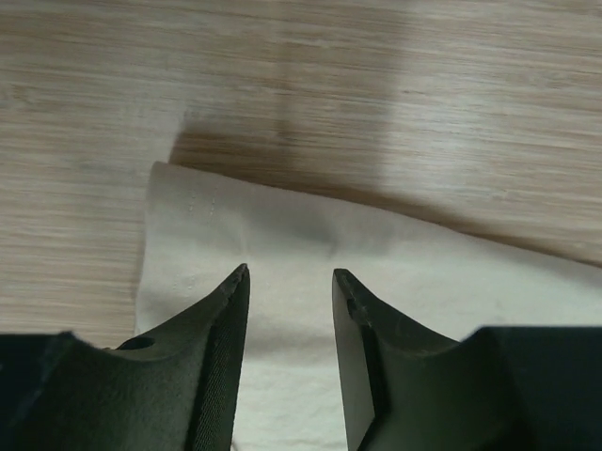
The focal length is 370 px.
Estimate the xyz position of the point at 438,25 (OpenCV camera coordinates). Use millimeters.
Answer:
(43, -64, 116)

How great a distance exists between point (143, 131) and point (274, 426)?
21.1 centimetres

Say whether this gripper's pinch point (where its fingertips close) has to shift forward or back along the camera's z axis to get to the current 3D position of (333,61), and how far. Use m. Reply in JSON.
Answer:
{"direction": "back", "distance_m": 0.027}

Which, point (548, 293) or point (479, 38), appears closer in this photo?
point (479, 38)

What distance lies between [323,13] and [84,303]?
6.75 inches

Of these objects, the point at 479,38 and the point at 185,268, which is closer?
the point at 479,38

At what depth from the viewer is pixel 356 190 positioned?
5.90 inches

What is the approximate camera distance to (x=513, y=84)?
12.6 cm

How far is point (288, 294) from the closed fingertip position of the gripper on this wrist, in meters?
0.035

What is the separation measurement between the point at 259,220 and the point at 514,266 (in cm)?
12.1

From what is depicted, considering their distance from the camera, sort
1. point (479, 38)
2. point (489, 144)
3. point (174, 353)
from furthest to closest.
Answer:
1. point (489, 144)
2. point (479, 38)
3. point (174, 353)

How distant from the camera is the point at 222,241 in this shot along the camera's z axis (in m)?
0.160

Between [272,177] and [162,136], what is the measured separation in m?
0.043

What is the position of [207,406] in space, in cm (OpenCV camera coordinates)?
(-1.9, 3.6, 7.4)

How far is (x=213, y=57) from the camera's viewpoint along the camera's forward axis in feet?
0.397

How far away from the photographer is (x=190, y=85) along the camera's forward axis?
0.413 feet

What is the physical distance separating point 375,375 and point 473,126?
10.5 cm

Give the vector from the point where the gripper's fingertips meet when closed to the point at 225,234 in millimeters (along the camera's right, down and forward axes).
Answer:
(-29, -15, 8)

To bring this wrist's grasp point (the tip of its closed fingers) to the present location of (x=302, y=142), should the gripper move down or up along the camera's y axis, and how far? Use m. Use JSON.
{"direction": "up", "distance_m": 0.050}

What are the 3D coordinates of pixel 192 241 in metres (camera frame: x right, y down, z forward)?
(-0.048, 0.006, 0.162)

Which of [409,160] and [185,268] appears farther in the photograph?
[185,268]

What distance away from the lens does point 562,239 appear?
0.541 feet

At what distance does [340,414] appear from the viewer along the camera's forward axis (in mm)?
245

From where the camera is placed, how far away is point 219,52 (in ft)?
0.393

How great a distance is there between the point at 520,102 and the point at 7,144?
189mm

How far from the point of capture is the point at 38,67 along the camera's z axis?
12.2cm

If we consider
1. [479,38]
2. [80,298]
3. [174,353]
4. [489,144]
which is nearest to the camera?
[174,353]
